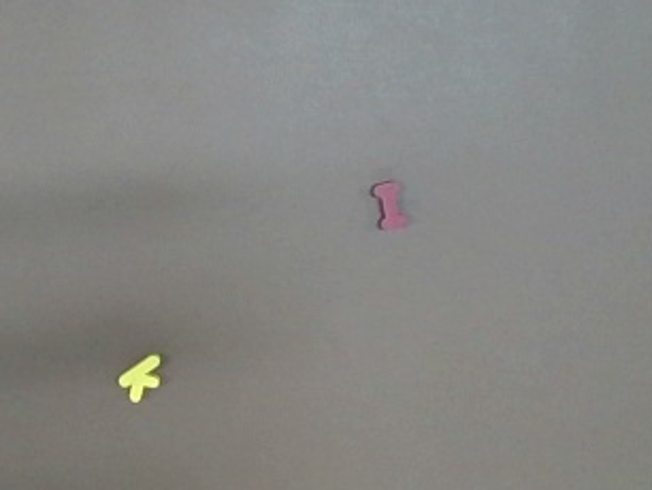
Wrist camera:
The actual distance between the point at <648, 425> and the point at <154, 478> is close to 35 cm.
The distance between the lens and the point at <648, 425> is 61 cm.
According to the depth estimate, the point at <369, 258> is 57 cm from the camera.
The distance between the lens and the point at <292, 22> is 54 cm.
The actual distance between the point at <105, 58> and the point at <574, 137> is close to 32 cm.
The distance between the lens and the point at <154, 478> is 59 cm.
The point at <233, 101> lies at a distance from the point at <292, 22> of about 6 cm.
